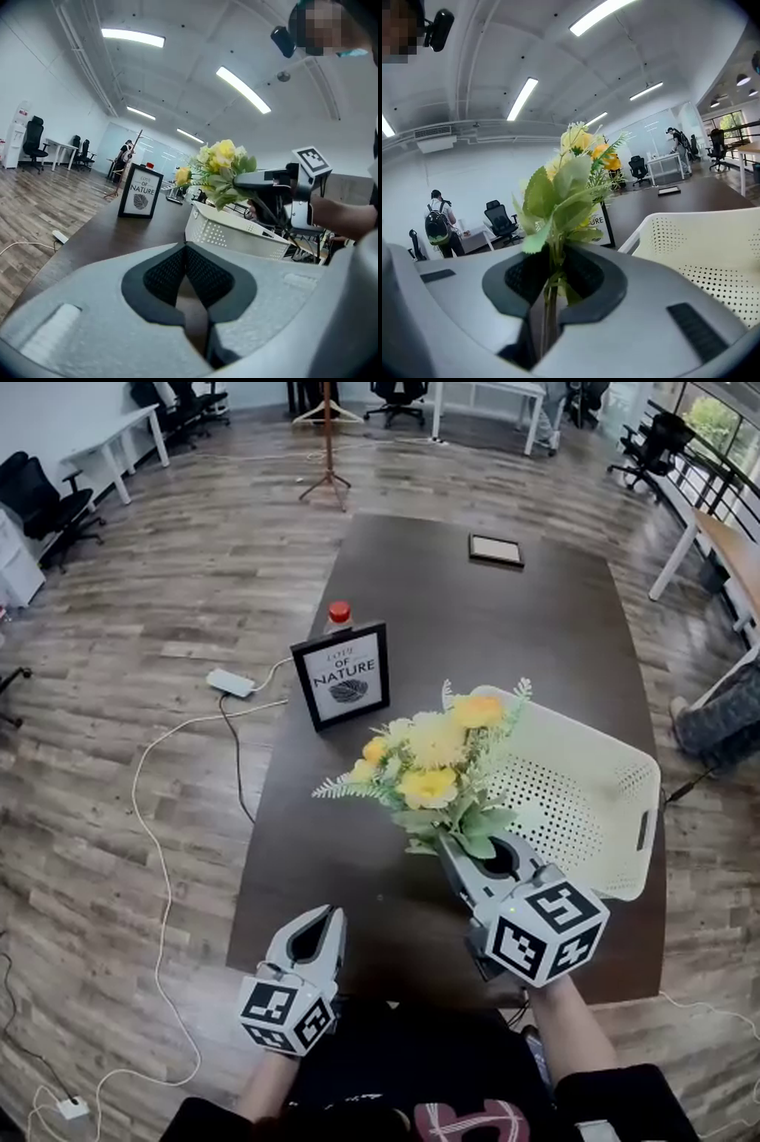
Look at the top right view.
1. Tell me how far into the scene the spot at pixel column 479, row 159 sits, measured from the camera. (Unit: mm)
2679 millimeters
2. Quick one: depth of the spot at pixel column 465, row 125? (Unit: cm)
183.6 centimeters
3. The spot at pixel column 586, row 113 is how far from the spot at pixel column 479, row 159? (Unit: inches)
179.0 inches
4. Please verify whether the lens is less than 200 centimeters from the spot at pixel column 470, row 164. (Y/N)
N
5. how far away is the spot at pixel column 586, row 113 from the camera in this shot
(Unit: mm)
4381 millimeters
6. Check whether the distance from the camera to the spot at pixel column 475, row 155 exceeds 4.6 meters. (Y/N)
N
